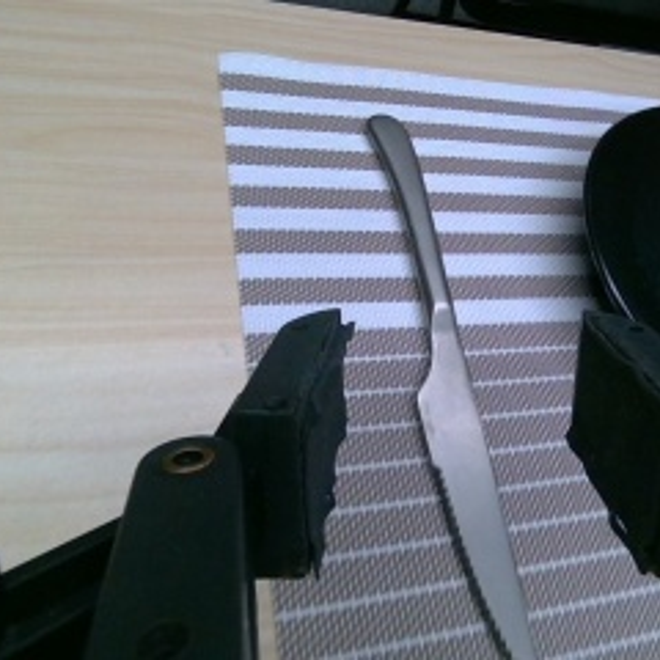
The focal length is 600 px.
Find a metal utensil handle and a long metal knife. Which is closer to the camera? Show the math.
Metal utensil handle: at (389, 138), depth ≈ 26.2 cm
Long metal knife: at (446, 402), depth ≈ 20.5 cm
Compare the depths: 20.5 < 26.2
Closer to the camera: long metal knife
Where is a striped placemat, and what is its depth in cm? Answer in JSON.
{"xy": [504, 136], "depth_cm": 29.4}
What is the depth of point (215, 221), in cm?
22.3
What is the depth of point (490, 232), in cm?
25.6
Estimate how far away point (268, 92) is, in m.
0.267
